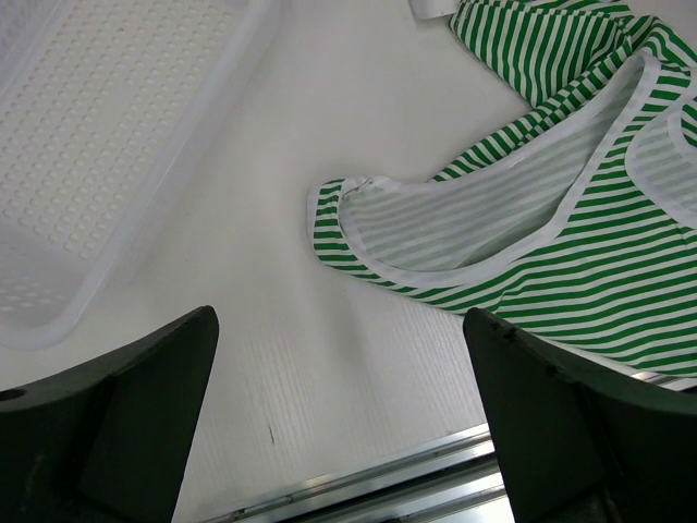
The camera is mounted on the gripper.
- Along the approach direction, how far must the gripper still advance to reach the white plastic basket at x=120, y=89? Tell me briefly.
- The white plastic basket at x=120, y=89 is 27.7 centimetres ahead.
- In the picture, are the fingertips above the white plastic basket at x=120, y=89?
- No.
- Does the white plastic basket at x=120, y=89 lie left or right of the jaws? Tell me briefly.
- That's left.
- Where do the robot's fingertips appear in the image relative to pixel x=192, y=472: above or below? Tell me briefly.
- The robot's fingertips appear above pixel x=192, y=472 in the image.
